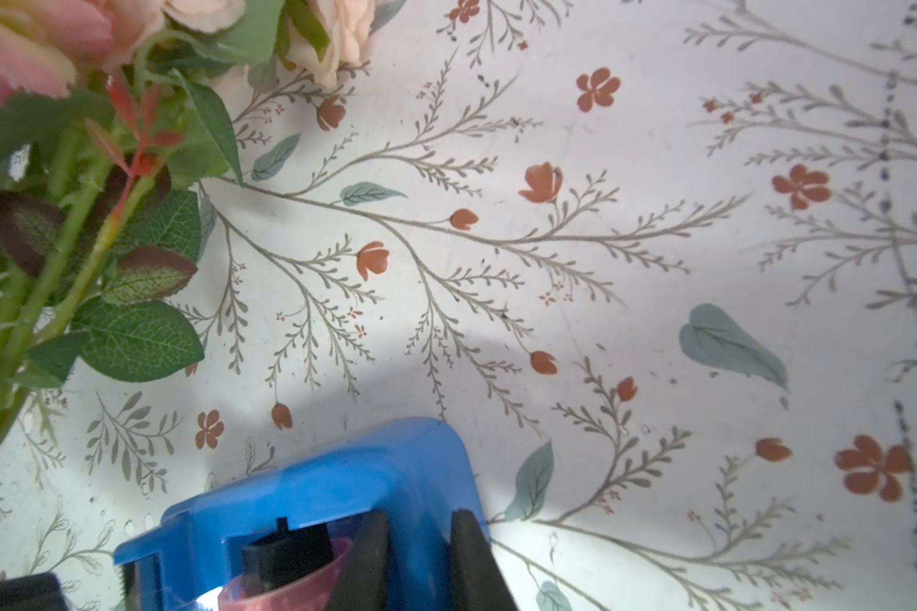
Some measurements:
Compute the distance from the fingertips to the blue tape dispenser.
4.7 centimeters
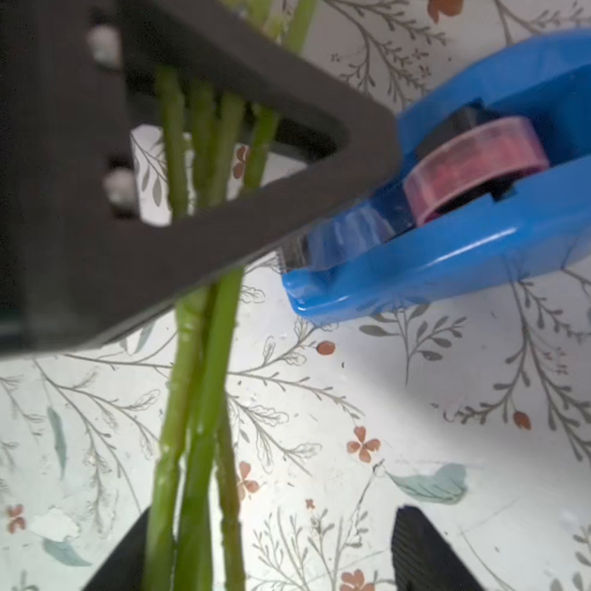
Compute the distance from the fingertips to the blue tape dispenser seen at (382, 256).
7.6 centimeters
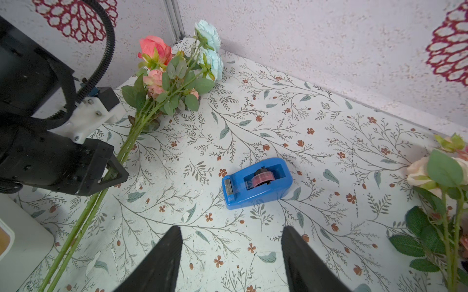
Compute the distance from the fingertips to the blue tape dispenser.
18.2 centimeters
